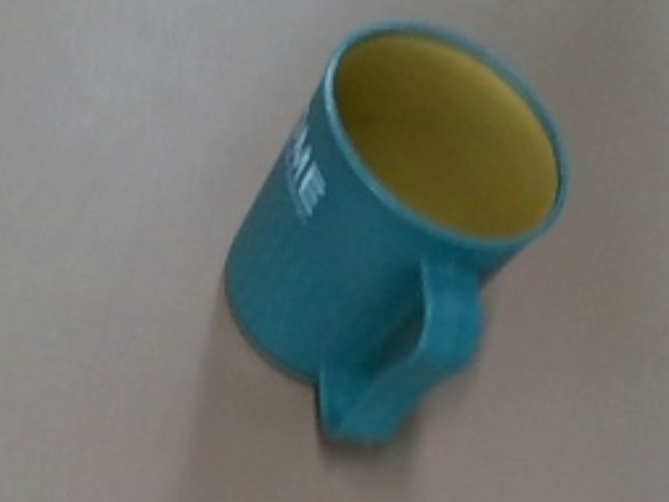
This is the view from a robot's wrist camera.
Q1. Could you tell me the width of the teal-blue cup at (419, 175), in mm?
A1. 73 mm.

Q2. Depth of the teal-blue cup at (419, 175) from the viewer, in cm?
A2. 34.6 cm.

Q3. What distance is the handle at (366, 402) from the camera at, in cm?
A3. 31.8 cm.

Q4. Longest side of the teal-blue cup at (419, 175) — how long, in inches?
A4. 4.8 in.

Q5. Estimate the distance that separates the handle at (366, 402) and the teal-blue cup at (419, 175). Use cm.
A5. 8.3 cm.

